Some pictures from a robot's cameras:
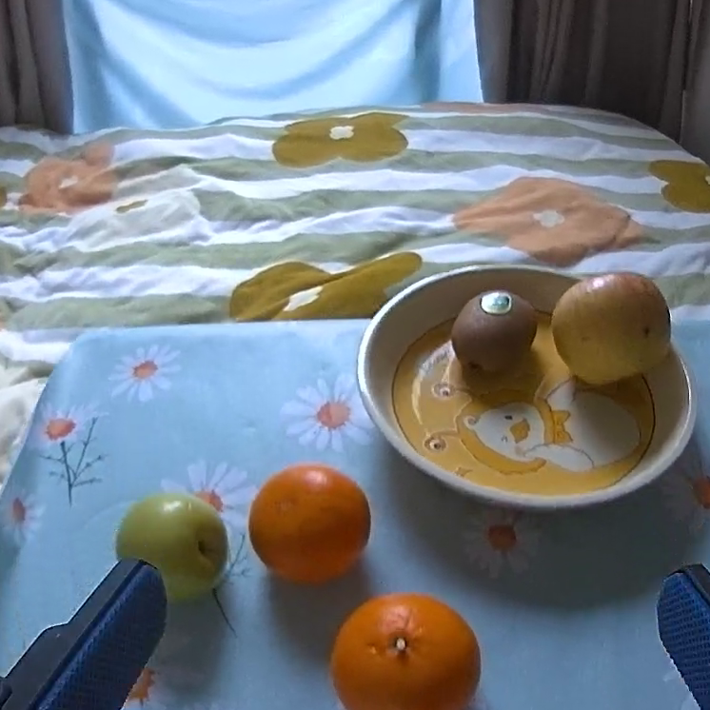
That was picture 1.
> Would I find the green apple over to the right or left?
left
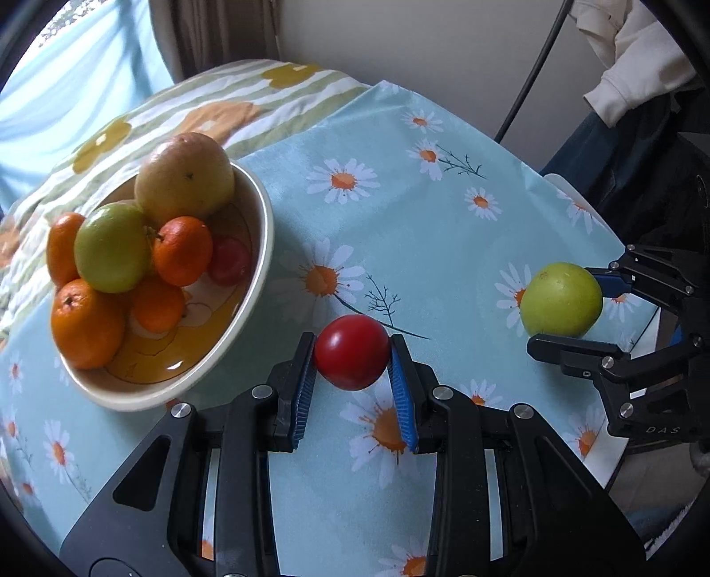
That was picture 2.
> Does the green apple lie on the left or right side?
right
